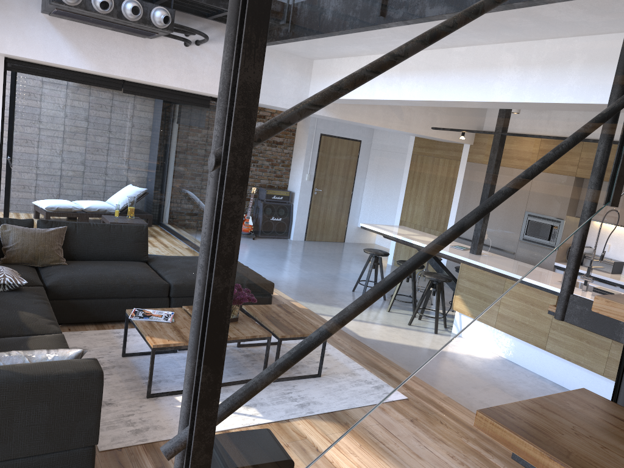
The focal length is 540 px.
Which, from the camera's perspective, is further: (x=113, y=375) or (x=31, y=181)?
(x=31, y=181)

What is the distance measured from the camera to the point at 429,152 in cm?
76

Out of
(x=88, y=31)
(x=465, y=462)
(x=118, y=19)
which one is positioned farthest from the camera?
(x=88, y=31)

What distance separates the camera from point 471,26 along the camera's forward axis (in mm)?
749

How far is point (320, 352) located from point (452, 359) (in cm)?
497

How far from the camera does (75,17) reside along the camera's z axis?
15.8 feet

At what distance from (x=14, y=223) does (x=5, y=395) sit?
280 centimetres

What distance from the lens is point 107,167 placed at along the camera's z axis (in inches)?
253

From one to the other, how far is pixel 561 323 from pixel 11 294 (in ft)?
15.2

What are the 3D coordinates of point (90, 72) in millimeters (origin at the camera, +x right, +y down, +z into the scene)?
(-2235, -1716, 5452)

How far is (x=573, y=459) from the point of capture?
2.47 ft

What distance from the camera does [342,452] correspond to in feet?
10.0

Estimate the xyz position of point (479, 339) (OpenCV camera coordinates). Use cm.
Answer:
(185, 107, 596)

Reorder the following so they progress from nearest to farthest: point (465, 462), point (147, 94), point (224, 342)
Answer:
1. point (224, 342)
2. point (465, 462)
3. point (147, 94)

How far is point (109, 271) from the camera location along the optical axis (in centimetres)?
453

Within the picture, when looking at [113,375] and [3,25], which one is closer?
[113,375]

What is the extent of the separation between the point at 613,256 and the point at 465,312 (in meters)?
7.13

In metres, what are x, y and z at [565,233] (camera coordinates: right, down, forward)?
(0.46, -0.02, 0.98)

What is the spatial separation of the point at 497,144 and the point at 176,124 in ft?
20.1

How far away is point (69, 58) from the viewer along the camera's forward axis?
5099 mm

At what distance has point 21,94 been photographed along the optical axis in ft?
19.8

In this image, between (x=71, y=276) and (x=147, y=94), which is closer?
(x=71, y=276)

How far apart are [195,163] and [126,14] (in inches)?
90.5
